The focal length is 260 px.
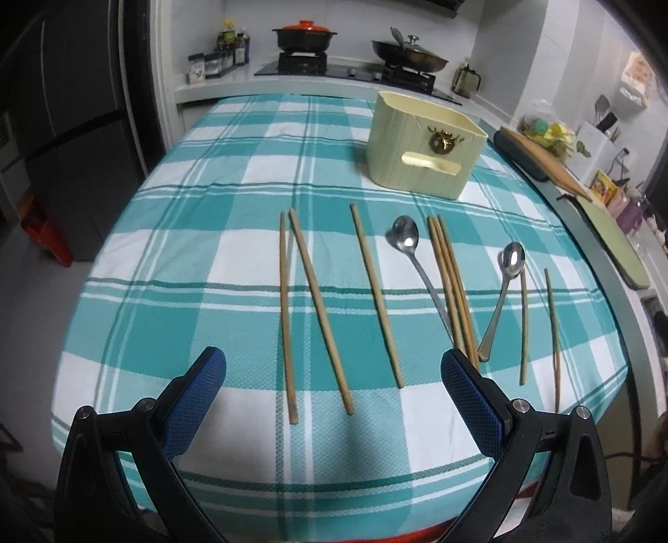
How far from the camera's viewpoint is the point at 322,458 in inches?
6.00

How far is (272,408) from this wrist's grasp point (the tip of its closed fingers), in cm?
8.9

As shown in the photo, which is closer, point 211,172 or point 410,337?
point 410,337

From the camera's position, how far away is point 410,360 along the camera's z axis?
20.9 centimetres

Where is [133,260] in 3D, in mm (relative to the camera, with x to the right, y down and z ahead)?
(-229, -18, 233)

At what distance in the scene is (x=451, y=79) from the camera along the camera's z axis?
976 mm

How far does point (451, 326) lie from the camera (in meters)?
0.233

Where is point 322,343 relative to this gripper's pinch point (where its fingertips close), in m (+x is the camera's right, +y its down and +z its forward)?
(-0.007, 0.021, 0.081)

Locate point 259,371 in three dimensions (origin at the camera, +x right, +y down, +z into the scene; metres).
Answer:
(-0.057, 0.075, 0.189)

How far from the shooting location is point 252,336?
20.7 cm

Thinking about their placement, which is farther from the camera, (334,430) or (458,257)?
(458,257)

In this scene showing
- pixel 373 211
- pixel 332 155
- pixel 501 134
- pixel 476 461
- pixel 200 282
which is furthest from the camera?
pixel 501 134

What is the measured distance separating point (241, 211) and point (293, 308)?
0.149m

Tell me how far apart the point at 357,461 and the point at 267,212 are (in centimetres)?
27.6

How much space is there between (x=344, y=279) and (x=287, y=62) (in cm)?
91.5

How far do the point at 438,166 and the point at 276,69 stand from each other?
760 mm

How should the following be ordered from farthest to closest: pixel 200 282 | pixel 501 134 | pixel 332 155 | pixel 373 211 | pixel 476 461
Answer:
pixel 501 134, pixel 332 155, pixel 373 211, pixel 200 282, pixel 476 461

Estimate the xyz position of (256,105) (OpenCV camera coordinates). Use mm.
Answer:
(-200, -458, 558)

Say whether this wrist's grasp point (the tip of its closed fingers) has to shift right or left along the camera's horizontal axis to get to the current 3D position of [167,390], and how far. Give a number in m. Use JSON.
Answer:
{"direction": "left", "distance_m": 0.057}

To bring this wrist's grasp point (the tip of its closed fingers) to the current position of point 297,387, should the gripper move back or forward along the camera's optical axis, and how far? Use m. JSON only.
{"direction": "forward", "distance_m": 0.055}

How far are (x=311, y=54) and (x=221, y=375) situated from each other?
42.81 inches

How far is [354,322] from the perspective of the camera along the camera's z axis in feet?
0.744

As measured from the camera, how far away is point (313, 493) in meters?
0.134

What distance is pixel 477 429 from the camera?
70 millimetres

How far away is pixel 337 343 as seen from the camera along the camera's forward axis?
212mm

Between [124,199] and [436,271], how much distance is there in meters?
1.105

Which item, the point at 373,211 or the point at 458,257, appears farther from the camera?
the point at 373,211
